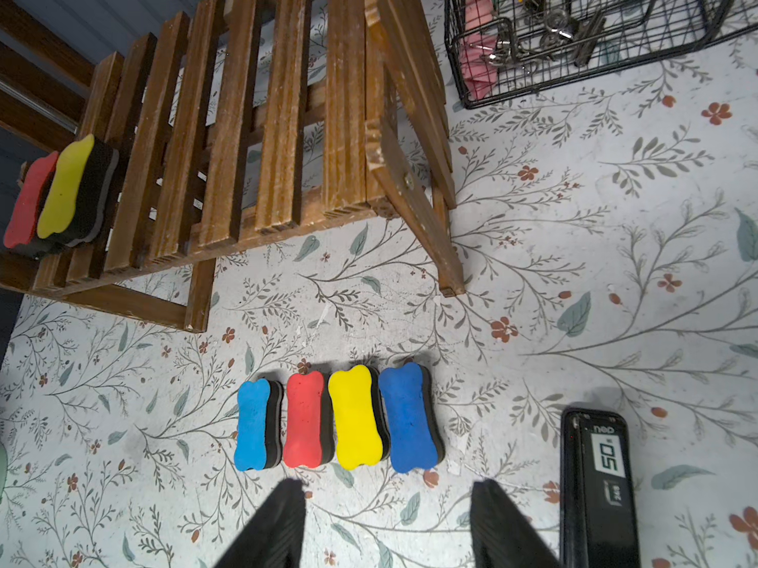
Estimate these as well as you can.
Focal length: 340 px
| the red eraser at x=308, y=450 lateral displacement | 7cm left |
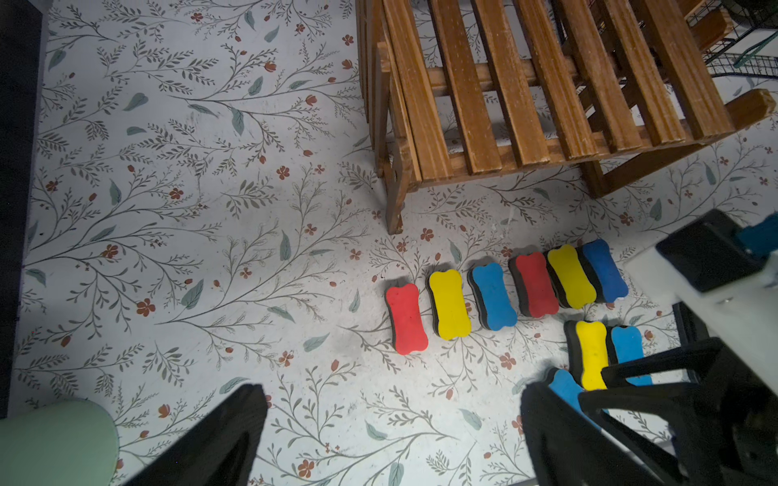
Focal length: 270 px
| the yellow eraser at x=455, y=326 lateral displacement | 7cm right |
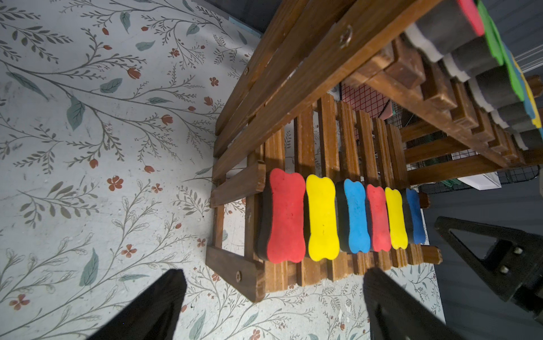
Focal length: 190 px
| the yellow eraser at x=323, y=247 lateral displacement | 5cm right |
